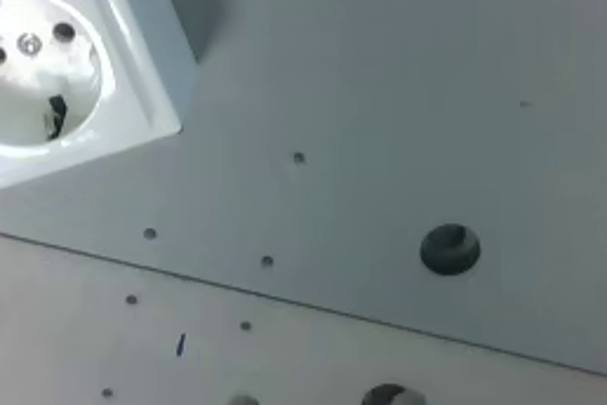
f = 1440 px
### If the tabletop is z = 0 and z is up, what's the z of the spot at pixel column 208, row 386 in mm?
0 millimeters

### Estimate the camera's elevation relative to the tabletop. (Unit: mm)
372 millimeters

